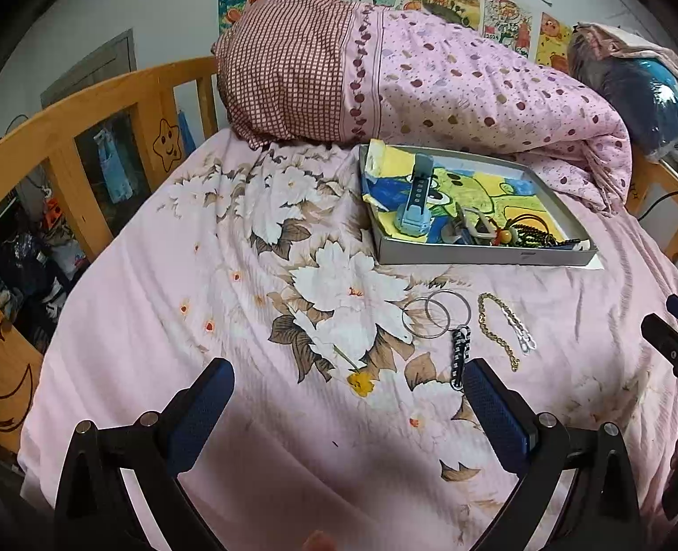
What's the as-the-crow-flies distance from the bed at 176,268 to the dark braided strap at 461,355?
It's about 11.0 in.
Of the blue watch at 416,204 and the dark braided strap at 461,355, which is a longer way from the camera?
That's the blue watch.
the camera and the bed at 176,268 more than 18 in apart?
nope
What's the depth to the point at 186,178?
The depth is 13.2 in.
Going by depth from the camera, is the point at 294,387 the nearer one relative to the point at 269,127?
yep
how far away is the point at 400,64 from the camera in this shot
Its depth is about 14.1 in.
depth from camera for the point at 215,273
The point at 215,273 sits about 9.6 in away.
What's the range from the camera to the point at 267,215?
Its depth is about 12.6 in.
